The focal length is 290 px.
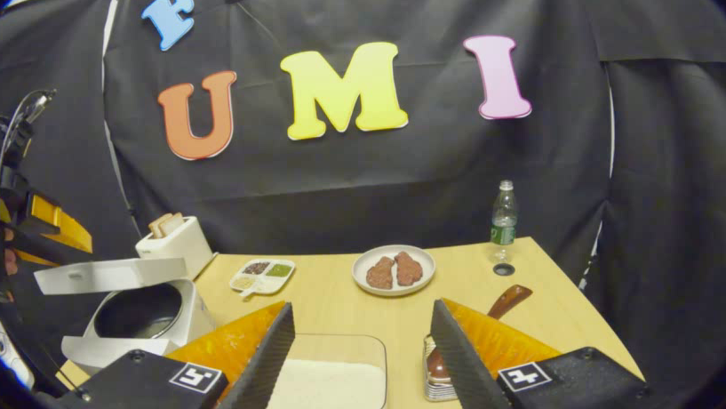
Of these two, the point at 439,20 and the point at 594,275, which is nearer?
the point at 439,20

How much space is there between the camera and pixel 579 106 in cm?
70.7

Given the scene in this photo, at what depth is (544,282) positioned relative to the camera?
0.51m

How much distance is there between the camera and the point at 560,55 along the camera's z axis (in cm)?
66.6

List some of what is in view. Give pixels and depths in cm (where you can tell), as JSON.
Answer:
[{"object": "chopstick holder", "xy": [436, 380], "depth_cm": 30.0}, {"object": "light wooden counter", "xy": [411, 314], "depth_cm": 51.4}, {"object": "rice cooker", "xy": [145, 314]}, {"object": "divided dish", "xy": [262, 275], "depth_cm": 69.7}, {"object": "plate", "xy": [394, 271], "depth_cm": 66.7}, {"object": "bottle", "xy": [503, 223], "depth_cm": 60.2}]

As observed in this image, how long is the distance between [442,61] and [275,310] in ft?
2.82

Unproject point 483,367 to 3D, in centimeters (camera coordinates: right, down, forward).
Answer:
(4.3, 6.6, 8.0)

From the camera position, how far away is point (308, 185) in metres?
0.85

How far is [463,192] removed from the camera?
2.701 feet

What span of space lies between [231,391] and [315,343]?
1.491 ft

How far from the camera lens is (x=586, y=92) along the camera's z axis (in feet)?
2.26

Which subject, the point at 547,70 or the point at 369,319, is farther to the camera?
the point at 547,70

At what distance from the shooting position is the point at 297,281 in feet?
2.23

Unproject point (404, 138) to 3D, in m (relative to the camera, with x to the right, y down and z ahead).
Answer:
(0.121, -0.216, 0.798)

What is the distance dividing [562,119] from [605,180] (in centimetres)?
32.2

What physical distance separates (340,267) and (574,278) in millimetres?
929

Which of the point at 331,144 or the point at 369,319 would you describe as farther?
the point at 331,144

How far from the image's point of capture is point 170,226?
0.67m
